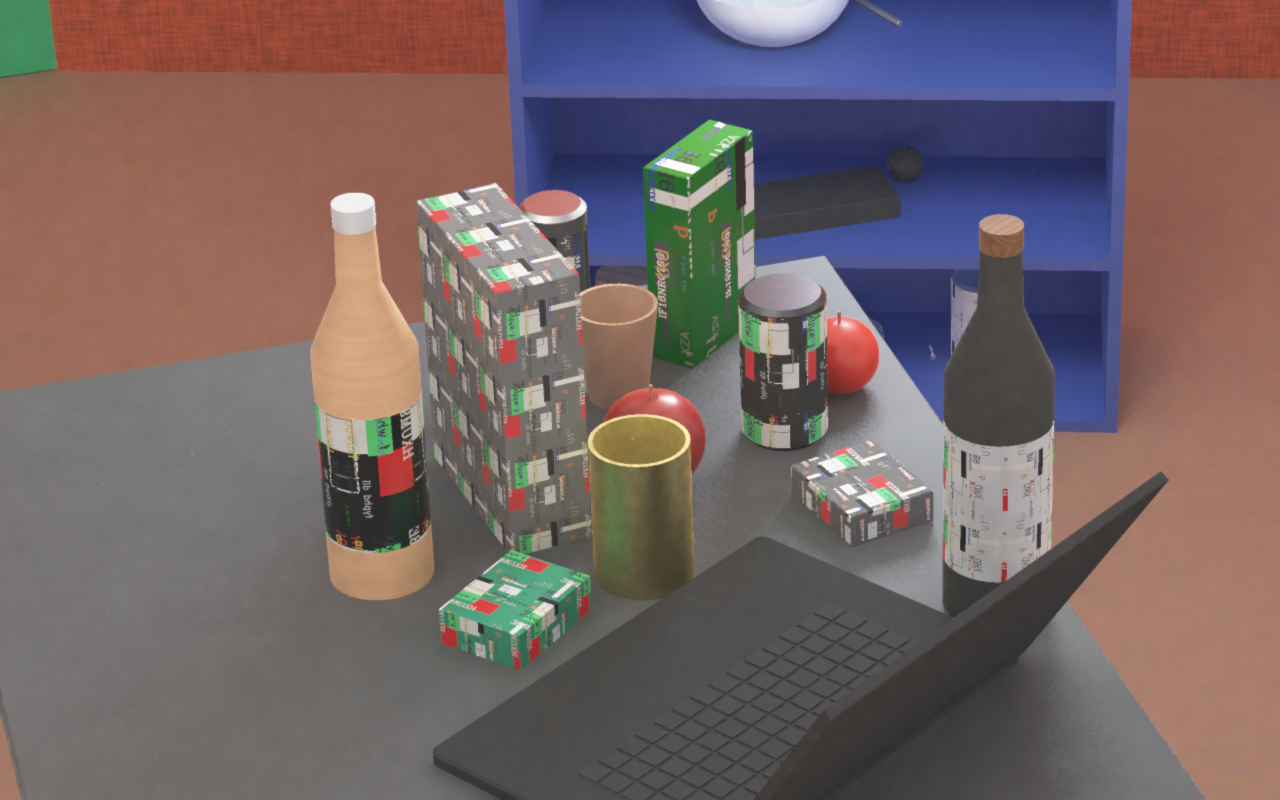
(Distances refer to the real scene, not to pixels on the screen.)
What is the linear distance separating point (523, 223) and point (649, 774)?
45.3 cm

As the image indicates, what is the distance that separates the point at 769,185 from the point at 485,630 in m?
1.812

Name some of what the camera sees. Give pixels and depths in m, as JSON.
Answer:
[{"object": "bottle", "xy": [370, 423], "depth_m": 2.684}]

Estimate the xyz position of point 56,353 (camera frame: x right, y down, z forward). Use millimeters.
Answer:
(-707, -56, 4653)

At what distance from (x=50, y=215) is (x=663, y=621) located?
2.434 metres

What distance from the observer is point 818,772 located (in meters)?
2.408

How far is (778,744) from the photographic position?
8.414 ft

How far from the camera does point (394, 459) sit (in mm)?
2704

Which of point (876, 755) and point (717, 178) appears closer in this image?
point (876, 755)

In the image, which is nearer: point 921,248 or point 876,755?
point 876,755

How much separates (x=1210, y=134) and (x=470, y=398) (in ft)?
8.020

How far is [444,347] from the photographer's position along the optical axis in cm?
283.6

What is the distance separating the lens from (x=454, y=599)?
8.858 ft

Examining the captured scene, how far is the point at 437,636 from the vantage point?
106.88 inches

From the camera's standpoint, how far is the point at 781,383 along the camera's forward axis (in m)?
2.884

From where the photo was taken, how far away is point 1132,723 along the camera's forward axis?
2594 mm

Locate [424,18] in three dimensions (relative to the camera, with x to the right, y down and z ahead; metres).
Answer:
(-0.295, -0.523, 5.264)

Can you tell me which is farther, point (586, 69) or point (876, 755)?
point (586, 69)
